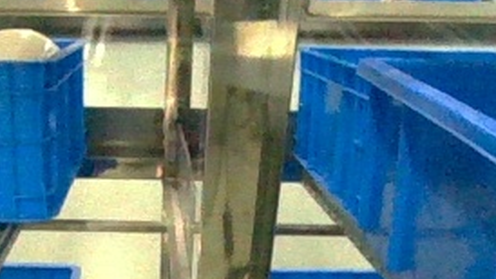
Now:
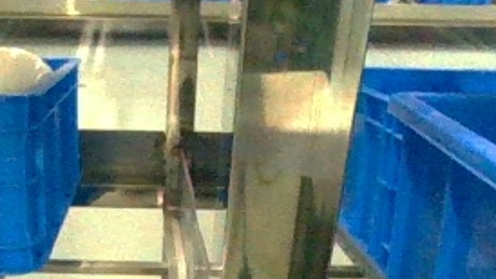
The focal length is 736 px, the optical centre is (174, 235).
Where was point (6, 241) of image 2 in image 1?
[24, 191]
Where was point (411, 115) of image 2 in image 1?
[374, 73]
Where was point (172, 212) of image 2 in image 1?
[171, 183]
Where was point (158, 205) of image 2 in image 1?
[157, 177]
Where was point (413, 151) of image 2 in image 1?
[377, 107]
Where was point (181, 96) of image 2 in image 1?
[178, 79]
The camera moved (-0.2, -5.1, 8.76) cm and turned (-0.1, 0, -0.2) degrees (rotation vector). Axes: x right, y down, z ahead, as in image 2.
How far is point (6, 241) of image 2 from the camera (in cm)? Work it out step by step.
Match in image 1: (24, 191)
Lens distortion: small
Corrected for the turn = (24, 191) rotated by (0.1, 0, 0.2) degrees = (24, 189)
Shift in y = 189 - 241 = -52 px
Pixels from centre = 189 - 235 = -46 px
Depth = (focal length * move down - pixels from centre * move ahead) / shift = (736 * (-5.1) - (-46) * 8.76) / (-52) = (-3753.6 - (-402.96)) / (-52) = -3350.64 / (-52) = 64.4 cm
